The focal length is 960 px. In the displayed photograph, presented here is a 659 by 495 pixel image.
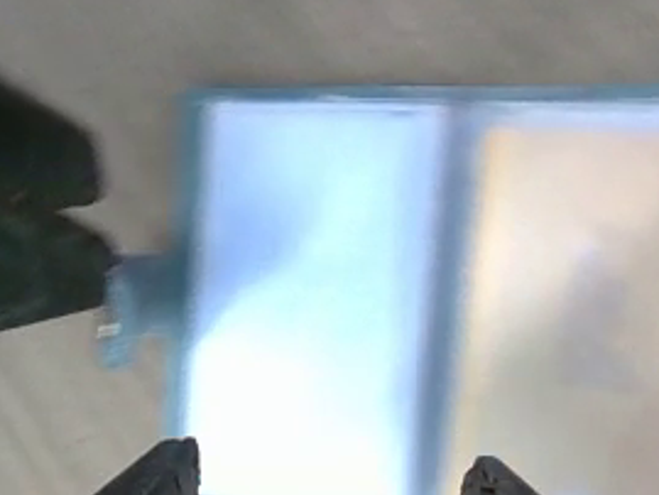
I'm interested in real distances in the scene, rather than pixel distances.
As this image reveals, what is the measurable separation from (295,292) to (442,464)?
52 millimetres

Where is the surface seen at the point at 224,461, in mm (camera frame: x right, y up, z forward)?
(-26, -53, 232)

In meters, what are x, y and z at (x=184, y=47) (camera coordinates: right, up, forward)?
(-0.036, 0.050, 0.250)

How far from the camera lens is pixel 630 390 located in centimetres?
18.4

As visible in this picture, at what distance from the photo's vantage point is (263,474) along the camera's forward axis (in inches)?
8.86

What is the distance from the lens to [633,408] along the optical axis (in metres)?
0.184

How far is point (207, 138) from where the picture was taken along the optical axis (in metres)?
0.240

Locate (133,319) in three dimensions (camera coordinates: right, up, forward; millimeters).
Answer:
(-51, -19, 252)

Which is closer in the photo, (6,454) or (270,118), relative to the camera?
(270,118)

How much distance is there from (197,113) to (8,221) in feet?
0.312

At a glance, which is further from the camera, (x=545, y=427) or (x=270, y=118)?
(x=270, y=118)

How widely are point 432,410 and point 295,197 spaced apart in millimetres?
58

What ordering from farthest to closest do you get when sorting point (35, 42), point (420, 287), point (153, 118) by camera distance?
point (35, 42) → point (153, 118) → point (420, 287)

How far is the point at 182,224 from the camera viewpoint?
24.8 centimetres

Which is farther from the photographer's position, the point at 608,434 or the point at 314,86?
the point at 314,86

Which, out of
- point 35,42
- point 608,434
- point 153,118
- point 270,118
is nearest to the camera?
point 608,434

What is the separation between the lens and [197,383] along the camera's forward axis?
0.237 meters

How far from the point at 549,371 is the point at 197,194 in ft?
0.329

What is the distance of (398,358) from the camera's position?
0.680ft

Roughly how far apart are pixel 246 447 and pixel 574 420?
3.17 inches

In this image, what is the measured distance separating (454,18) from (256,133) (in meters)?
0.053

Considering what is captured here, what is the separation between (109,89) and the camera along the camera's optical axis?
0.262 meters

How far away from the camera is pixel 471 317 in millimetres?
200
